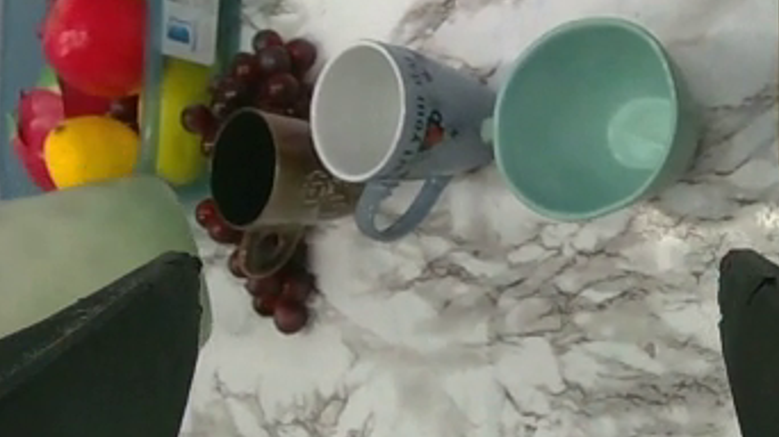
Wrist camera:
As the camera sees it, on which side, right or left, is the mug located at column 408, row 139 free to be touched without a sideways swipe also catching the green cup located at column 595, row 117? Left
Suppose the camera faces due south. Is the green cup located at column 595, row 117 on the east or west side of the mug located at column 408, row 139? West
